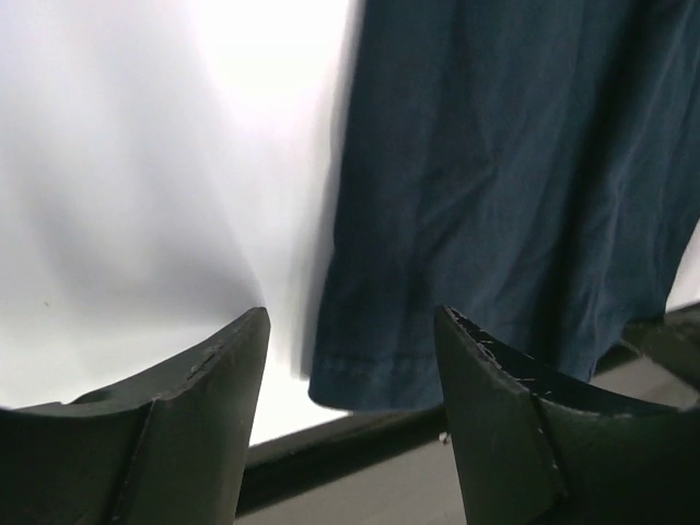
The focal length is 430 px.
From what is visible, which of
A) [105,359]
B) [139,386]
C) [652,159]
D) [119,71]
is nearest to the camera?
[139,386]

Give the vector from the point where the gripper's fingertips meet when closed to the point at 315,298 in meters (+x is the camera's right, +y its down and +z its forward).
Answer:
(-0.012, -0.006, 0.010)

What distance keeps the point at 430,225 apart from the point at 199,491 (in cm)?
11.8

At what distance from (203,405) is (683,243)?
297 mm

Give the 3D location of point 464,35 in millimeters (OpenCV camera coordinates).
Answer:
(37, -77, 141)

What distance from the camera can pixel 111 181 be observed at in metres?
0.113

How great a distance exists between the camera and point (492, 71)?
0.151m

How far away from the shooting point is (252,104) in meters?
0.122

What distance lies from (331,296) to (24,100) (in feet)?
0.344

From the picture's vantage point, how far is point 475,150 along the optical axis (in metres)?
0.162

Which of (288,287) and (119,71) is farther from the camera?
(288,287)

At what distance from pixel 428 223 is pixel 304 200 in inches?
2.00

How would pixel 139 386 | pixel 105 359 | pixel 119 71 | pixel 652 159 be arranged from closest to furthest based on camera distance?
1. pixel 139 386
2. pixel 119 71
3. pixel 105 359
4. pixel 652 159

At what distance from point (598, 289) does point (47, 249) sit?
23.9 centimetres

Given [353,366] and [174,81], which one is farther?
[353,366]

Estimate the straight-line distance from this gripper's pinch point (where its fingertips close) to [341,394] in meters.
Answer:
0.045

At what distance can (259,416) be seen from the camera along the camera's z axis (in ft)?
0.557

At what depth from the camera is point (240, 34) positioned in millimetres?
113

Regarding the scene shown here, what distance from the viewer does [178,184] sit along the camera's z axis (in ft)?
0.397

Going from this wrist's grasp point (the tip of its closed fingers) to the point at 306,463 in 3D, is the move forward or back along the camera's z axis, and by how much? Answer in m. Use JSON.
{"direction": "forward", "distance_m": 0.043}

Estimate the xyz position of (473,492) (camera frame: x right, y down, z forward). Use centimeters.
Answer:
(2.9, 5.6, 10.4)

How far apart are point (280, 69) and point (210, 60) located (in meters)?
0.019

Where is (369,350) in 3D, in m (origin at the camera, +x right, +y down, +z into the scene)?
(0.006, 0.035, 0.175)

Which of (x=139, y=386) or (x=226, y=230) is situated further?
(x=226, y=230)

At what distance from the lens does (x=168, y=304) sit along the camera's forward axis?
13.4 centimetres

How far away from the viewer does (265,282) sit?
0.146 meters

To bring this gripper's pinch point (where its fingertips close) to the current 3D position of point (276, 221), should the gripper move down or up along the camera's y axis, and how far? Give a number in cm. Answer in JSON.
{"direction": "up", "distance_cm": 3.2}
